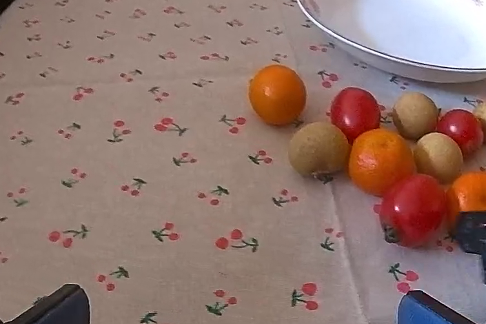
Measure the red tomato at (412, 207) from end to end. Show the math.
Actual size ≈ 3.1 cm
Edges: (404, 179), (423, 243)
Size in the image = sqrt((423 - 404)^2 + (243 - 179)^2) = 67 px
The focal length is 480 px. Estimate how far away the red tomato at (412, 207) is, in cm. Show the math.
Distance = focal length * actual size / size in the image = 480 * 3.1 / 67 = 22.2 cm
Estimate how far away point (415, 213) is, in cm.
20.8
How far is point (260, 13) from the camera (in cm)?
38.1
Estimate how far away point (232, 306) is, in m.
0.20
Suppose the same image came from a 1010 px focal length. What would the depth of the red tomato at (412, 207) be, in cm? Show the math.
Distance = focal length * actual size / size in the image = 1010 * 3.1 / 67 = 46.7 cm
